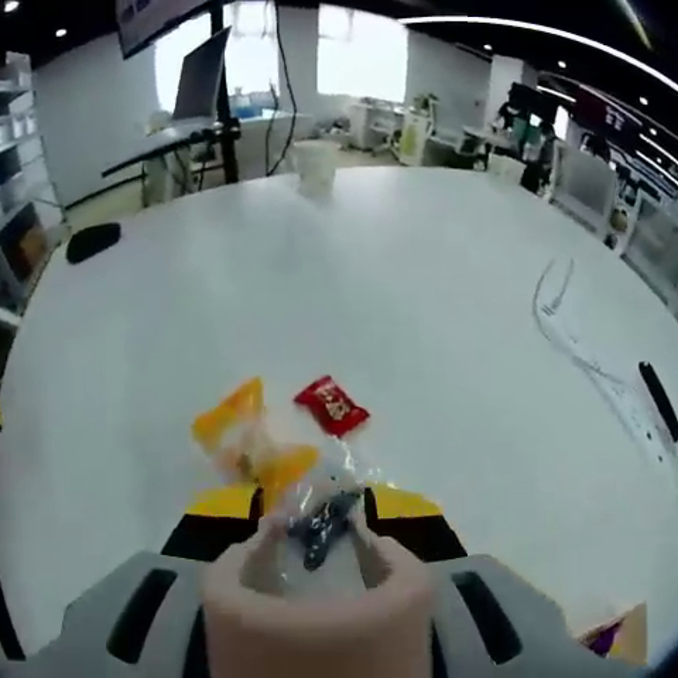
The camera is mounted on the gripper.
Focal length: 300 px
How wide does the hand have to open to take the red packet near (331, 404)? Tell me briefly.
Roughly 0.9in.
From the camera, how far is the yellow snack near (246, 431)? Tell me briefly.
I'd say 6.1in.
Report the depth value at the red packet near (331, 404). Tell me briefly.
That's 7.0in.
